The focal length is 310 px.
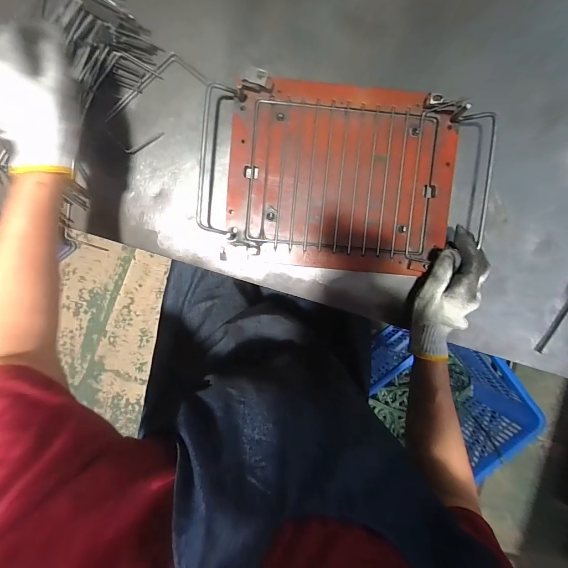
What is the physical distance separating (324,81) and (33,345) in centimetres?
45.4

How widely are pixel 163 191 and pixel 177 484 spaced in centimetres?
36.0

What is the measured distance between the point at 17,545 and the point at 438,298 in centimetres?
41.2

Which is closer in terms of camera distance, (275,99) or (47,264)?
(47,264)

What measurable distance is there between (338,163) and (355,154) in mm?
25

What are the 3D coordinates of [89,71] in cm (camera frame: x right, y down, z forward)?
(-24.9, -27.3, 40.0)

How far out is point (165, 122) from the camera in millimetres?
425

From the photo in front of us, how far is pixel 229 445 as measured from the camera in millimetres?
243

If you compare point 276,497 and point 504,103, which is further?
point 504,103

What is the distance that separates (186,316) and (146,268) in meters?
0.698

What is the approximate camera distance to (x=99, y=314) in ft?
3.727

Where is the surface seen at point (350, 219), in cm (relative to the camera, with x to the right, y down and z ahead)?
(9.0, -8.8, 42.6)

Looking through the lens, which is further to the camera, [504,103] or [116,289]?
[116,289]

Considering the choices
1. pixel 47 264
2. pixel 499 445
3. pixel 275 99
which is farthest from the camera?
pixel 499 445

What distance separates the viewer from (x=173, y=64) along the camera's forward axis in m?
0.416

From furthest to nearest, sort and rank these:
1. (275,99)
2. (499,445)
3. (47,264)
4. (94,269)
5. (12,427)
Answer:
(94,269)
(499,445)
(275,99)
(47,264)
(12,427)

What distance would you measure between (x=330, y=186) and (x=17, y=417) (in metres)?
0.394

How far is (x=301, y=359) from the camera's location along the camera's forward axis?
44.4cm

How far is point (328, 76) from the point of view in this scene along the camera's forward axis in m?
0.415

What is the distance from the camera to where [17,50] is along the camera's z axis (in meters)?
0.285

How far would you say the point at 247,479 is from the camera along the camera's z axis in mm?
223

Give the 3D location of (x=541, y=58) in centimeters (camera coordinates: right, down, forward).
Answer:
(35.5, -31.0, 42.9)

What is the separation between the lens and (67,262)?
112.1 cm
